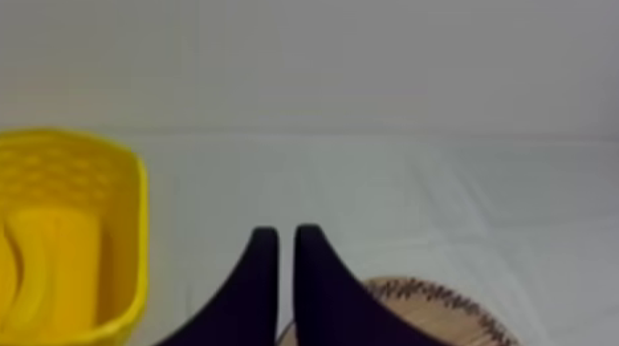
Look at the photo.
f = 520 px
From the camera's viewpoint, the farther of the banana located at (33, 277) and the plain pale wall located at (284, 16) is the plain pale wall.
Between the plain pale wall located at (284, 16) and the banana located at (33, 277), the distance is 41.4 centimetres.
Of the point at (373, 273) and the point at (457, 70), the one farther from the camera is the point at (457, 70).
